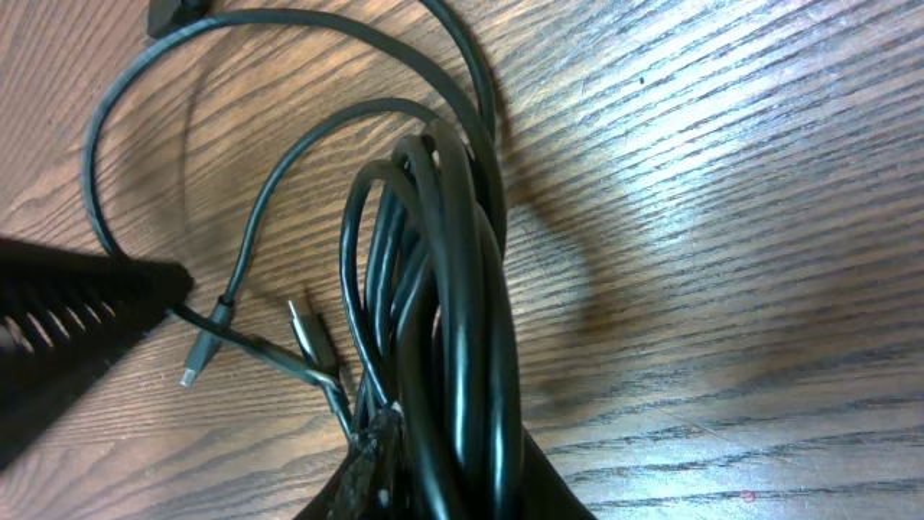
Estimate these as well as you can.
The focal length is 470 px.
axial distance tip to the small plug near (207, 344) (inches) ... 3.7
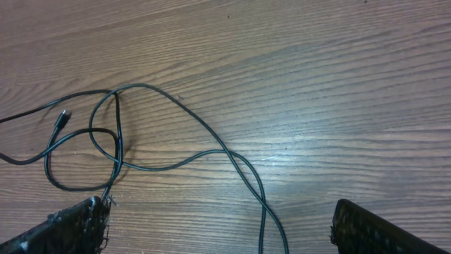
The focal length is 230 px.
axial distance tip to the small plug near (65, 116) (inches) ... 10.0
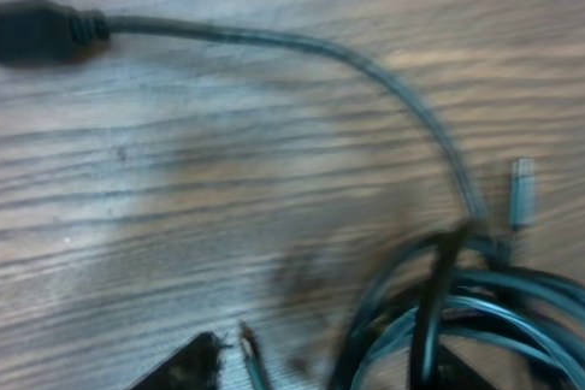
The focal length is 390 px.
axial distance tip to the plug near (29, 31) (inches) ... 2.4
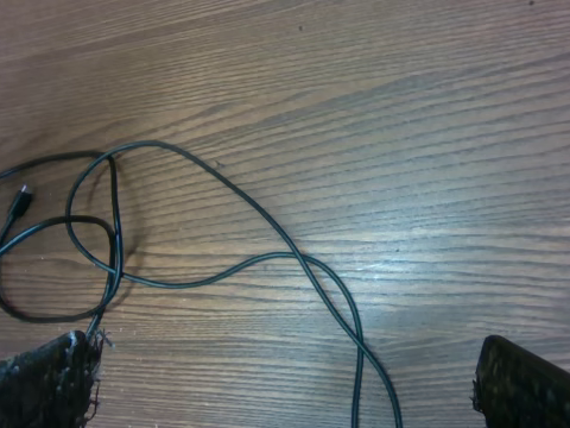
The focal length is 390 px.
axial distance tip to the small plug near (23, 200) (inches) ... 9.9
